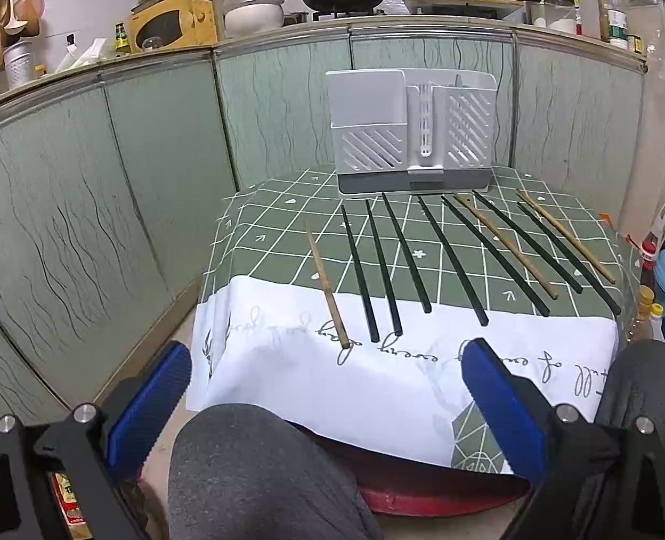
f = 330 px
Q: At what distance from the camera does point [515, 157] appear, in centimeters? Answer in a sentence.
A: The estimated depth of point [515, 157] from the camera is 77.1cm.
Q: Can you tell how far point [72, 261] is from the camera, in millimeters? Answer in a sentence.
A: From the viewpoint of this photo, point [72, 261] is 531mm away.
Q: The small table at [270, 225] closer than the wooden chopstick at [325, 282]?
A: No.
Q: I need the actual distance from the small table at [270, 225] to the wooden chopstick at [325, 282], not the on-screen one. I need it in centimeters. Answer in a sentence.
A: The distance from the small table at [270, 225] to the wooden chopstick at [325, 282] is 14.4cm.
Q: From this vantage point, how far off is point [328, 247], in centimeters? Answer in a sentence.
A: The camera is separated from point [328, 247] by 37.3cm.
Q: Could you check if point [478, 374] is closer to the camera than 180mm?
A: Yes.
